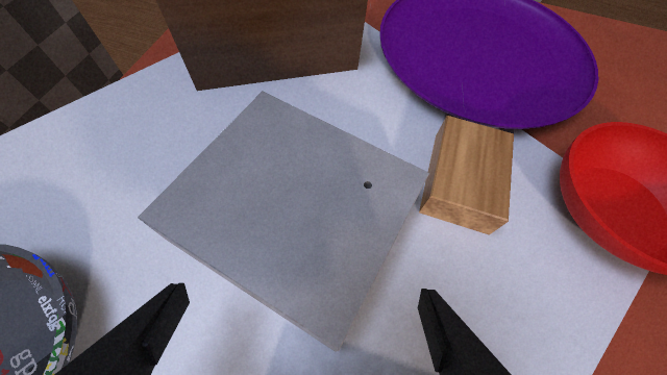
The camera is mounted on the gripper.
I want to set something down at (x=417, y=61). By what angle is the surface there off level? 0 deg
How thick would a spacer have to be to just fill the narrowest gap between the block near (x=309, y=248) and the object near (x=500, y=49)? 64 mm
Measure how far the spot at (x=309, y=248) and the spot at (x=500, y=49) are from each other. 231 mm
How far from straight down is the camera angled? 29 deg
